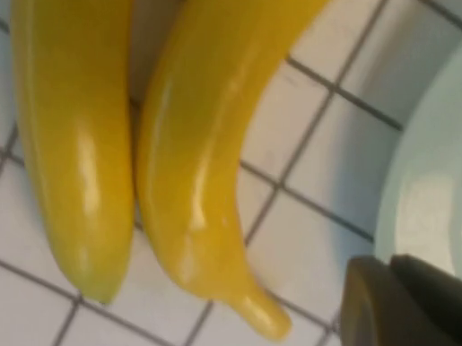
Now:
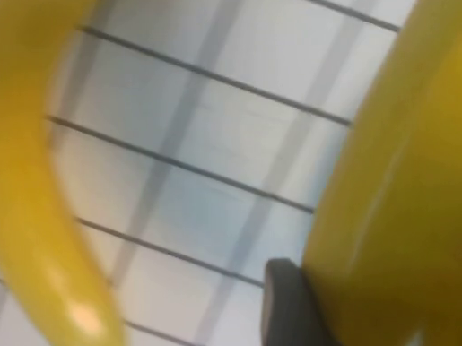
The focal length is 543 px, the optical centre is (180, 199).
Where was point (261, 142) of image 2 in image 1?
[332, 38]
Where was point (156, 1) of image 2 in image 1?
out of view
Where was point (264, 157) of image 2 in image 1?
[331, 56]
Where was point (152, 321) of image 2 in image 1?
hidden
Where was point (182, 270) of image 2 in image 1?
hidden
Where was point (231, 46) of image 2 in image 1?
out of view
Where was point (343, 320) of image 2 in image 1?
moved
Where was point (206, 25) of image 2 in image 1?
out of view
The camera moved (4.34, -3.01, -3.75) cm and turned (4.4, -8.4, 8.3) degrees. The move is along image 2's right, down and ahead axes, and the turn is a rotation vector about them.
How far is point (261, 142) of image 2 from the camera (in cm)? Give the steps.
Same point in image 1: (332, 38)
Lens distortion: small
Corrected for the turn = (332, 38) rotated by (-4.4, 8.4, -8.3) degrees = (394, 49)
Shift in x = 394 - 261 = 133 px
Pixels from centre = 394 - 180 = 214 px
Depth = (focal length · move right - pixels from centre · move ahead) / shift = (543 · 4.34 - 214 · (-3.75)) / 133 = (2356.62 - (-802.5)) / 133 = 3159.12 / 133 = 23.8 cm
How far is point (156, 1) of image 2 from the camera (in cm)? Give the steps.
Same point in image 1: out of view, so can't triangulate
Depth by eye ≈ 23.2 cm
